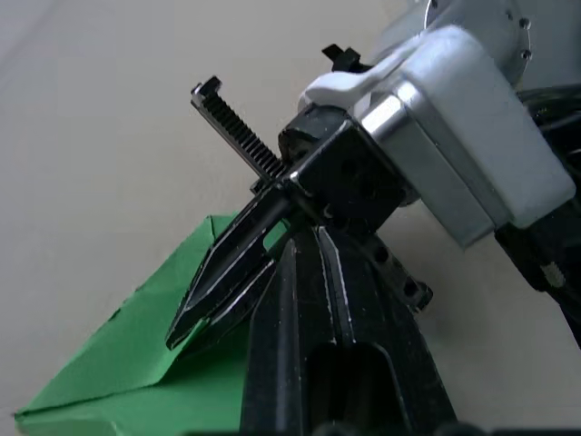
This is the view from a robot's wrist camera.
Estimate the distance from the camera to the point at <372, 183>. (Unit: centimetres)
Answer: roughly 10.3 centimeters
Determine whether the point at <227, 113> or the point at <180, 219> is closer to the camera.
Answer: the point at <227, 113>
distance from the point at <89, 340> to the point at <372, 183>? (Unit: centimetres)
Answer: roughly 12.0 centimeters
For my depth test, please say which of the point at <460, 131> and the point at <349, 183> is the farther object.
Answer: the point at <349, 183>
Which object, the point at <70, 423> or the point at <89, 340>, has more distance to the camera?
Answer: the point at <89, 340>
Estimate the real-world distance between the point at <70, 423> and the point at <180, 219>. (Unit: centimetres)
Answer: roughly 10.7 centimeters
